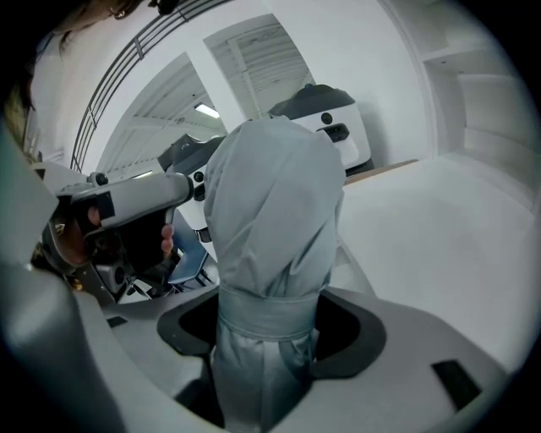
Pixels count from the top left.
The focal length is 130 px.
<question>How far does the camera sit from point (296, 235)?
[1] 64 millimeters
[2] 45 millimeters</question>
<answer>1</answer>
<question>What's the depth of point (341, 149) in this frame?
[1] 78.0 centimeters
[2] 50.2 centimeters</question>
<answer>2</answer>
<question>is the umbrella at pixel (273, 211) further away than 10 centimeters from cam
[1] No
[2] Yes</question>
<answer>1</answer>
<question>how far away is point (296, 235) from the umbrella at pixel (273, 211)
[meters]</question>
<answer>0.017 meters</answer>
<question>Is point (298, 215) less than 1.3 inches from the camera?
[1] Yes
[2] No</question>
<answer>2</answer>
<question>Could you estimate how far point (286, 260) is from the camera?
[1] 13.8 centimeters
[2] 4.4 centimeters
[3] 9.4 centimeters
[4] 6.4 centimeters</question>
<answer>4</answer>
